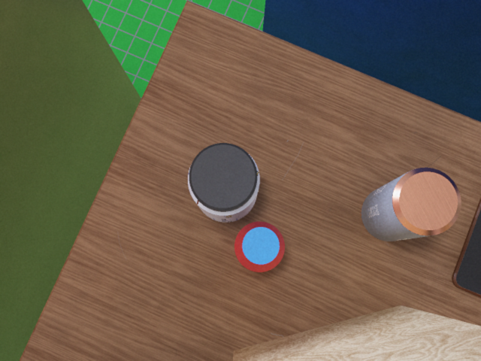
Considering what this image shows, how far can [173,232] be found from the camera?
60.8cm

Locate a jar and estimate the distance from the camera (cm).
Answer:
(224,182), 50.1 cm

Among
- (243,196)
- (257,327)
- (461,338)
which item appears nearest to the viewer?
(461,338)

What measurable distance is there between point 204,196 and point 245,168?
0.04 m

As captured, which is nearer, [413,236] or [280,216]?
[413,236]

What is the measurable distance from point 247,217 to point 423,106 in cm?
20.9

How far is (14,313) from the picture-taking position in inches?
43.24

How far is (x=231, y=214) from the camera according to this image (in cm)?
51.8

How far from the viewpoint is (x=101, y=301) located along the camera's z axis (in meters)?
0.60

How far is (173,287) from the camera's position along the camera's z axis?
601 mm

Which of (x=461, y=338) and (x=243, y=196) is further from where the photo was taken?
(x=243, y=196)

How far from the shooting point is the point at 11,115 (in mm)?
768

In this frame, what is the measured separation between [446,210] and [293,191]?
0.17 metres

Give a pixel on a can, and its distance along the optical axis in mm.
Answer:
(412, 206), 477 mm

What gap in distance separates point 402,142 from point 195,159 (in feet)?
0.75

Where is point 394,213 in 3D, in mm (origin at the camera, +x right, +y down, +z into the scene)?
(119, 25, 482)

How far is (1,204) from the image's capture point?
85.1cm

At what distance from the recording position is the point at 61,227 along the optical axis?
1.15 m

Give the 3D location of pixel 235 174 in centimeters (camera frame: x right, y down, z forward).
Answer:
(-0.4, -0.5, 50.2)
